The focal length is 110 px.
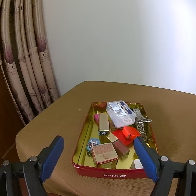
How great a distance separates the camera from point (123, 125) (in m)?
0.338

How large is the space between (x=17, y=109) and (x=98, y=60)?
823mm

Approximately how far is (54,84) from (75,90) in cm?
48.0

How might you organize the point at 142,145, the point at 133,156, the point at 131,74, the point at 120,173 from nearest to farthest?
1. the point at 142,145
2. the point at 120,173
3. the point at 133,156
4. the point at 131,74

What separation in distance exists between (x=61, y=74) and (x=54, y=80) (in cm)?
14.0

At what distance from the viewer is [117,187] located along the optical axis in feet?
0.610

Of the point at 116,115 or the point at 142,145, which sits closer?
the point at 142,145

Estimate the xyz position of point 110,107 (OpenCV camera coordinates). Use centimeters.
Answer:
(4.5, 3.4, 37.9)

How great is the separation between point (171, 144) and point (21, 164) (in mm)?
402

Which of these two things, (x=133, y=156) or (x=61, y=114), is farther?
(x=61, y=114)

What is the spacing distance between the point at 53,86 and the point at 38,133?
2.447 ft

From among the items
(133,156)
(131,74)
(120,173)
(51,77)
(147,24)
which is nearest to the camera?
(120,173)

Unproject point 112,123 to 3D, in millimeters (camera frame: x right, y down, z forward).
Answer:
(52, 91, 372)

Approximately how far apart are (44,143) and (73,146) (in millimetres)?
119

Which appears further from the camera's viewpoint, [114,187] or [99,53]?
[99,53]

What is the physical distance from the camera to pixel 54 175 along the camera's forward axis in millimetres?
243

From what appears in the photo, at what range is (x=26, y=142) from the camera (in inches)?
12.92

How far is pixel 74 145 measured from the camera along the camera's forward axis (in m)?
0.322

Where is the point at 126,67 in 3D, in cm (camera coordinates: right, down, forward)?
(18.2, -20.1, 66.1)

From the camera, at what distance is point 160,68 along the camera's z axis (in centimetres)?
53.7

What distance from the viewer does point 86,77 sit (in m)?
0.864

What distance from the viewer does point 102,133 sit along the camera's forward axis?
1.032 feet

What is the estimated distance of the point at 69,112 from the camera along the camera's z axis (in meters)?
0.490
